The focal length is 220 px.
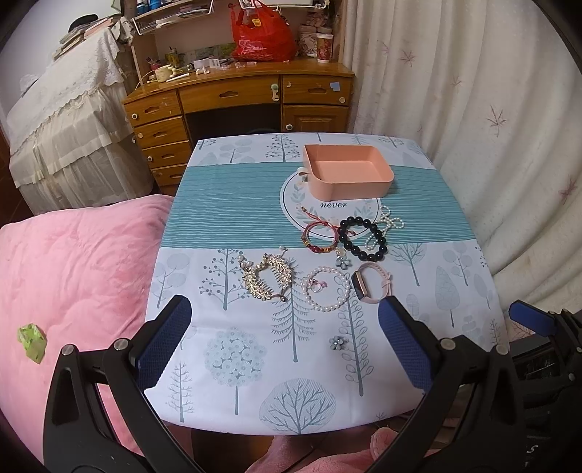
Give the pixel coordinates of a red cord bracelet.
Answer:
(319, 238)

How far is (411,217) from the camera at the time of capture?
17.50 inches

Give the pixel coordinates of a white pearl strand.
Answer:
(389, 223)

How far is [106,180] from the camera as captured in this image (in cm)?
131.0

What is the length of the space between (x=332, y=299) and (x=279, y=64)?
132.5 cm

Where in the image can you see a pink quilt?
(73, 273)

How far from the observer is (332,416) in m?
0.233

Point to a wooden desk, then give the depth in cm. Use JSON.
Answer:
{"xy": [236, 95], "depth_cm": 108.4}

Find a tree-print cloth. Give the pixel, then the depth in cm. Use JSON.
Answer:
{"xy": [233, 349], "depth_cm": 30.0}

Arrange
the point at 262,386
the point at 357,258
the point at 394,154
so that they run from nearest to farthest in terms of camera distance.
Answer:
1. the point at 262,386
2. the point at 357,258
3. the point at 394,154

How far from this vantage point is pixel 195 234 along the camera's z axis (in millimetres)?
427

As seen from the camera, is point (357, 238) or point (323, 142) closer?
point (357, 238)

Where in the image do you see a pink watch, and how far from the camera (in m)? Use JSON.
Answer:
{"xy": [373, 286], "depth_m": 0.355}

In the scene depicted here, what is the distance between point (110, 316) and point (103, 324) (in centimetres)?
3.3

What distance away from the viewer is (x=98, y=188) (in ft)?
4.423

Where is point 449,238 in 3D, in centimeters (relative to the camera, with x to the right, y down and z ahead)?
(36.9, 1.4, 41.0)

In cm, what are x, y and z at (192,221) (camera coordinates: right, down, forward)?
(-19.8, -2.1, 44.5)

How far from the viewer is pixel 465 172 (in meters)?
0.432

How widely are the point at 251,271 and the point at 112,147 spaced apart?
1524 mm

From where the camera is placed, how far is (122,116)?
1120 millimetres

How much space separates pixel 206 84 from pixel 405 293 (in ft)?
4.359

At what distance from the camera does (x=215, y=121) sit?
133.8cm

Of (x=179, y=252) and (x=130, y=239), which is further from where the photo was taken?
(x=130, y=239)
